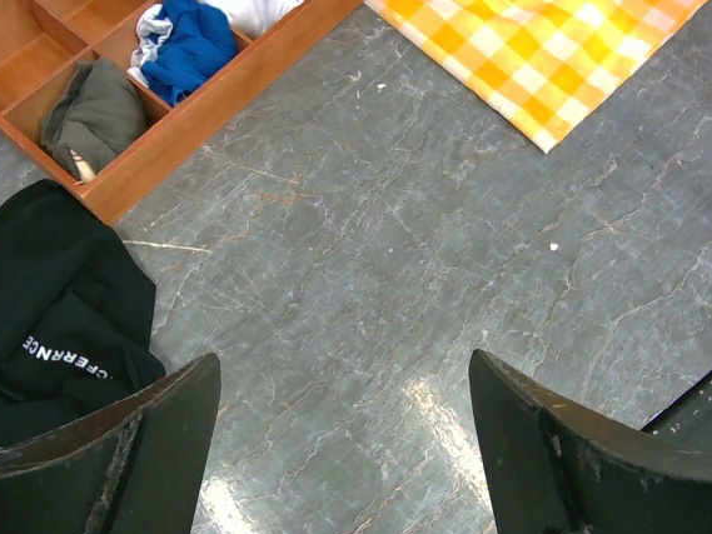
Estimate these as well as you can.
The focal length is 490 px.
Q1. Tell me the along-axis distance from the gripper's tips to the blue cloth near (199, 46).
(1) 29.9cm (2) 212.5cm (3) 57.5cm (4) 110.5cm
A1. (1) 29.9cm

Q2. do i go right to grab the grey-green cloth near (99, 118)?
(1) Yes (2) No
A2. (2) No

Q3. What is the fingertip distance to the white cloth near (247, 21)?
(1) 35.5cm (2) 18.4cm
A3. (1) 35.5cm

Q4. Would the gripper have to move left or right to meet the blue cloth near (199, 46)?
(1) right (2) left
A4. (2) left

